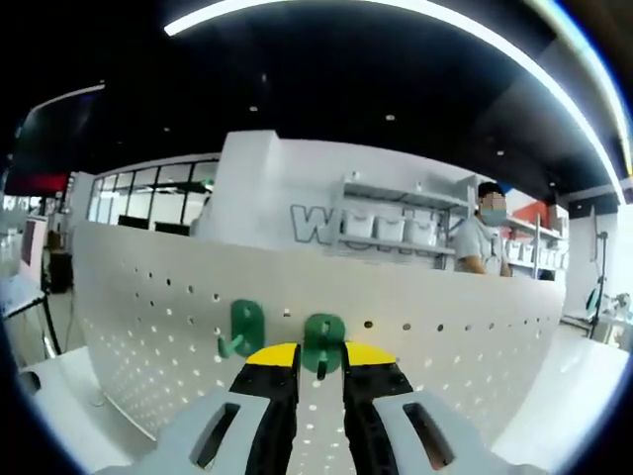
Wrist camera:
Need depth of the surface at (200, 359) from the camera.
About 13.3cm
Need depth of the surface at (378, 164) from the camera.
About 255.0cm
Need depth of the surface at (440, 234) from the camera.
About 225.5cm
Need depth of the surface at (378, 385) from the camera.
About 6.5cm
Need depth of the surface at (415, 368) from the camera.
About 11.9cm
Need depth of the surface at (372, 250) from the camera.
About 256.8cm
